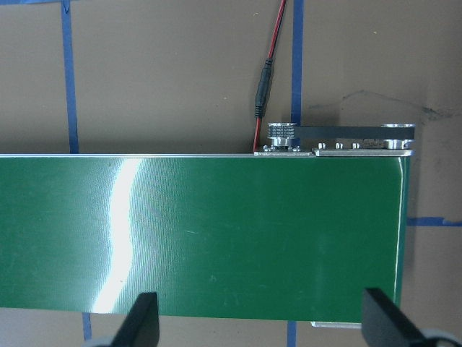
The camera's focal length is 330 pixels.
The belt at pixel [202, 239] sits 145 mm from the gripper's fingertips.
